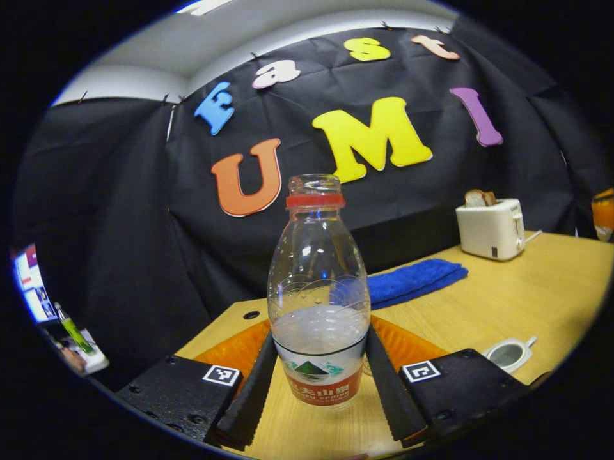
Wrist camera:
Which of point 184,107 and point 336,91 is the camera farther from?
point 184,107
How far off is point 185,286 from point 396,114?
1005 mm
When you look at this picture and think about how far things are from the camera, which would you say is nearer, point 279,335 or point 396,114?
point 279,335
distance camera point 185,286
641 mm
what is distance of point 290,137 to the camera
615 mm
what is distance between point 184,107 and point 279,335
1235 mm
